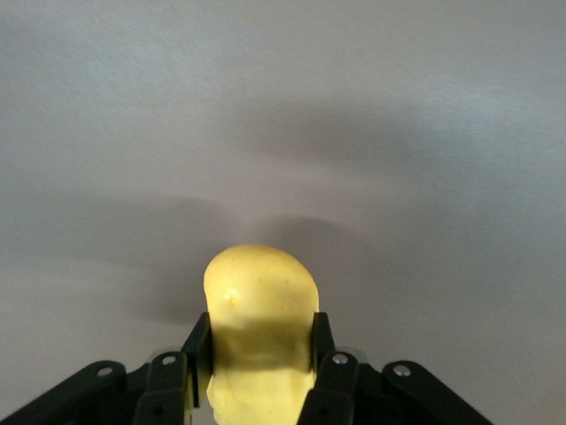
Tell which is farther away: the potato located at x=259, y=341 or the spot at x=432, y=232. The spot at x=432, y=232.
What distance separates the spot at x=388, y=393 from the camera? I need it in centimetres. 10.5 centimetres.
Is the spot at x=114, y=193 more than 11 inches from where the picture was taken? No.
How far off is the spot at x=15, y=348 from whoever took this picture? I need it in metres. 0.237 metres.
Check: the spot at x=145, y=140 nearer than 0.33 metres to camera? Yes.
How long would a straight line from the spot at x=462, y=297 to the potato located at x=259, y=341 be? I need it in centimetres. 16.8 centimetres.
